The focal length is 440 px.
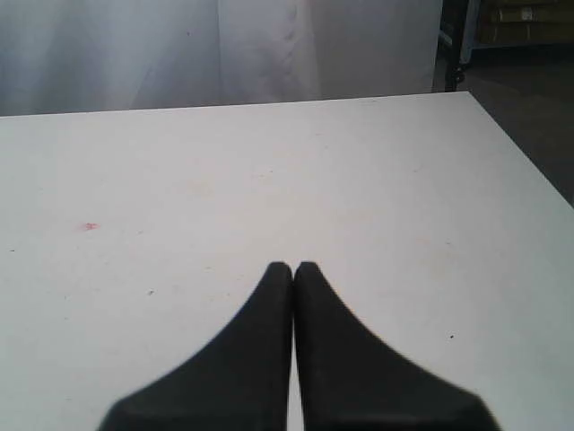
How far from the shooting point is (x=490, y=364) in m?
0.30

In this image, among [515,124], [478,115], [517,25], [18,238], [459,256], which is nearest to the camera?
[459,256]

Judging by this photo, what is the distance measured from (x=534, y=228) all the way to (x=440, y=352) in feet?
0.58

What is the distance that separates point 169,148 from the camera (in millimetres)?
581

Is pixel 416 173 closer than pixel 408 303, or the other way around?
pixel 408 303

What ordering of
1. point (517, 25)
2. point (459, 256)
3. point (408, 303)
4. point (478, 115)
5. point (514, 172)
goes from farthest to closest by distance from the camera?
point (517, 25) > point (478, 115) > point (514, 172) > point (459, 256) > point (408, 303)

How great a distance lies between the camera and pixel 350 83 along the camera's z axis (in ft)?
2.77

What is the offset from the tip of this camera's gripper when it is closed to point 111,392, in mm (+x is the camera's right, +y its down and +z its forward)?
(-116, 95, 174)

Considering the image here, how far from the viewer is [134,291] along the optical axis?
1.212 feet

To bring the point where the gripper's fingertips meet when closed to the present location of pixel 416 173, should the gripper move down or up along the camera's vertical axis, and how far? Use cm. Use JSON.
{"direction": "up", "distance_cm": 6.1}

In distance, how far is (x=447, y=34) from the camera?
896 mm

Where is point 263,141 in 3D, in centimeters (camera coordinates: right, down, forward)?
(-3.0, -7.5, 58.6)

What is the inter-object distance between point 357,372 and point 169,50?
79.2 cm

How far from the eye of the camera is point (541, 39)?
3.07 metres

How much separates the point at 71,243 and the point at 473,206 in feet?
1.29

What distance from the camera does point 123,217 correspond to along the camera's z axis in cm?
45.7

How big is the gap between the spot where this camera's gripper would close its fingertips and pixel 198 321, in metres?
0.24

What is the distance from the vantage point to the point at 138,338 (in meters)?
0.33

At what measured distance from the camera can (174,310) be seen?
0.35m

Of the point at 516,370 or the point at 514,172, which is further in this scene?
the point at 514,172

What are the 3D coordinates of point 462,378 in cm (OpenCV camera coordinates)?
(11.5, 11.8, 29.1)

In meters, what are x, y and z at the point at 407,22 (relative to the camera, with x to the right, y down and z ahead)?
(0.224, -0.321, 0.819)

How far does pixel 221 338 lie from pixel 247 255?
1.063 feet

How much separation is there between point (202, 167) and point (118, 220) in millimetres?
123

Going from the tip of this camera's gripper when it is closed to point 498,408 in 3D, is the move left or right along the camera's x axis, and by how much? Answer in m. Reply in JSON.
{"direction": "right", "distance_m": 0.129}

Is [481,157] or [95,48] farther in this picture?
[95,48]

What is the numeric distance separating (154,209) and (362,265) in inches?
8.89
